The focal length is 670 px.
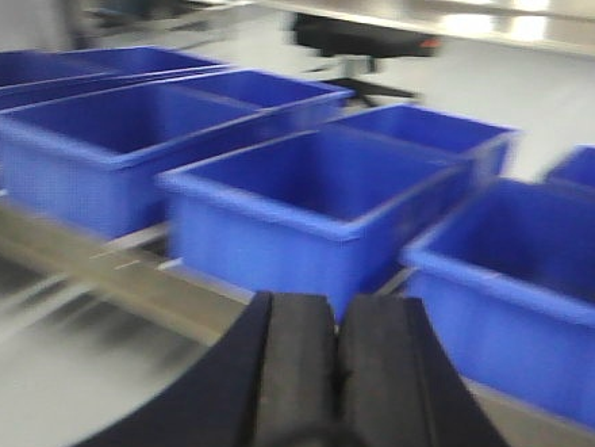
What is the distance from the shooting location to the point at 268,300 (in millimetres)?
113

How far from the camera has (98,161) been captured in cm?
116.4

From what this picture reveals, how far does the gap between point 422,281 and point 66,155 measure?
0.67 meters

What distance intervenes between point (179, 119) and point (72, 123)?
11.00 inches

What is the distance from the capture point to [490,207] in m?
1.28

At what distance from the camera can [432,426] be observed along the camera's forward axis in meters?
0.09

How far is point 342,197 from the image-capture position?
152.8 centimetres

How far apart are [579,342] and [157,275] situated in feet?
2.28

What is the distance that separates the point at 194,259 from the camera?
1155mm

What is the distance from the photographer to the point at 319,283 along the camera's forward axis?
101.8cm

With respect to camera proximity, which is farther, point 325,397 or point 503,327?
point 503,327

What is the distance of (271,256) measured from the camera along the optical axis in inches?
41.81

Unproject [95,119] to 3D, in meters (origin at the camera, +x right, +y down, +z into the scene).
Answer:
(-0.469, -0.241, 1.564)

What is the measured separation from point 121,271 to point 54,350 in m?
0.22

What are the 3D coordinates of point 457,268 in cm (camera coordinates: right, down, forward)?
(21.5, 6.1, 89.2)

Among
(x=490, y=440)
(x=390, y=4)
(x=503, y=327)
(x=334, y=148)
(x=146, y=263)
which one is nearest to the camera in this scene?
(x=490, y=440)

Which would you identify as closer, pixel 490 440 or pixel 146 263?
pixel 490 440

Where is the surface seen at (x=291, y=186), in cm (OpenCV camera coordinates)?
(-1.4, -8.3, 147.2)

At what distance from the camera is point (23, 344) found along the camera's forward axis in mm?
1312

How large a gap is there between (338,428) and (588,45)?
64.6cm

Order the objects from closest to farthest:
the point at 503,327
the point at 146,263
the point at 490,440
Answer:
the point at 490,440
the point at 503,327
the point at 146,263

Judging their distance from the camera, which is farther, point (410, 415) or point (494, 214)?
point (494, 214)

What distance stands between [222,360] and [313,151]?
140.4 cm
